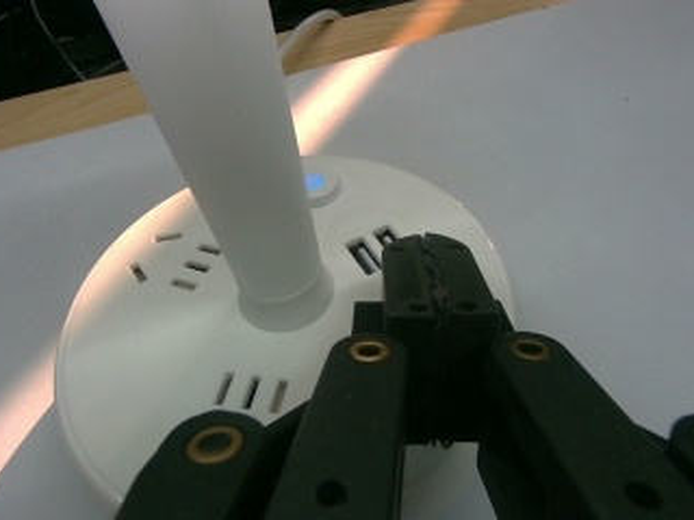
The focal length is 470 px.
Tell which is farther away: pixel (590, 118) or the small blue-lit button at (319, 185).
pixel (590, 118)
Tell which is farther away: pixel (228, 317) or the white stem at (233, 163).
pixel (228, 317)
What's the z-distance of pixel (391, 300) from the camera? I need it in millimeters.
about 81 mm
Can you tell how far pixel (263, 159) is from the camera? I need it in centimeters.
about 8.3 cm
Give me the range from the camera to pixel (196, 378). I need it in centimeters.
about 10.9 cm
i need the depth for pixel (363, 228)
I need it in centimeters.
about 13.5 cm
